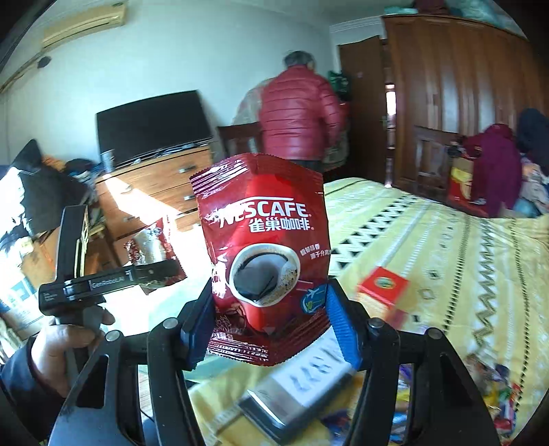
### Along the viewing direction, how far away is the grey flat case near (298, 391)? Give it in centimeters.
About 19.9 centimeters from the camera.

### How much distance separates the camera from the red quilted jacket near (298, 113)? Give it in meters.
Looks like 1.019 meters.

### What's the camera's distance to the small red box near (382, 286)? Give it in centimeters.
Maybe 31.9 centimeters.

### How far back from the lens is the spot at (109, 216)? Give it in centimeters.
Roughly 96.8 centimeters from the viewpoint.

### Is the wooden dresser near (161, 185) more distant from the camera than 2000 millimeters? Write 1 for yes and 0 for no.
0

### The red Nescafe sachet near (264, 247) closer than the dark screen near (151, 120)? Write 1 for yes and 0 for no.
1

